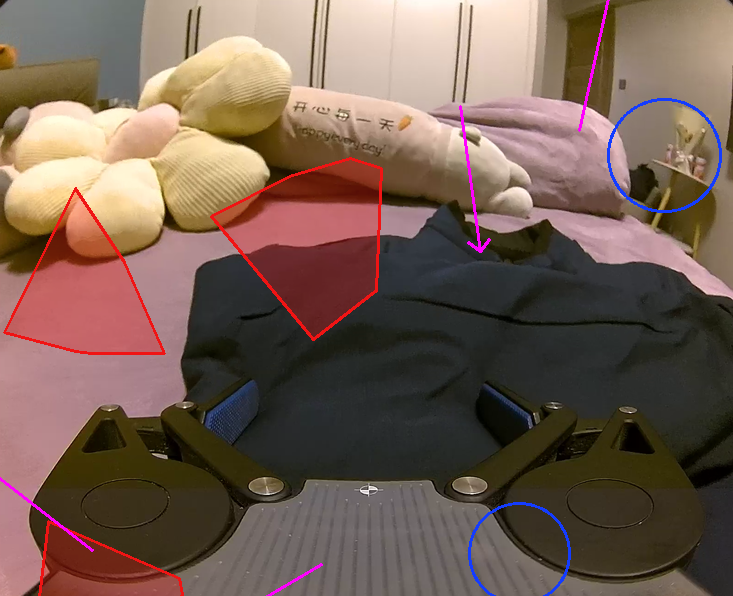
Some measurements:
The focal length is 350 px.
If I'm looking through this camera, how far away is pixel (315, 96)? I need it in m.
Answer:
roughly 0.473 m
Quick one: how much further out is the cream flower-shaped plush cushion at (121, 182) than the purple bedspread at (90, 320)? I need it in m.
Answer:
roughly 0.120 m
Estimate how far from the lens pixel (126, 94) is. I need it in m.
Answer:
roughly 1.479 m
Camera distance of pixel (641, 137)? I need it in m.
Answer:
roughly 1.788 m
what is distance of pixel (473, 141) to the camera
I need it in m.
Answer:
roughly 0.482 m
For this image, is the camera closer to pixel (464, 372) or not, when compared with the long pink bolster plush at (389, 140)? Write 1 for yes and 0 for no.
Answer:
1
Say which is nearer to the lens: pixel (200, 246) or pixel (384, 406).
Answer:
pixel (384, 406)
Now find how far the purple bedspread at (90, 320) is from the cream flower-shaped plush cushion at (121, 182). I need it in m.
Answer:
roughly 0.224 m
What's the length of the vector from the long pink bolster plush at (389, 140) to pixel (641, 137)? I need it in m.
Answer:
roughly 2.649 m
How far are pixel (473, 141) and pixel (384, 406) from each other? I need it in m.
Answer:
roughly 0.476 m
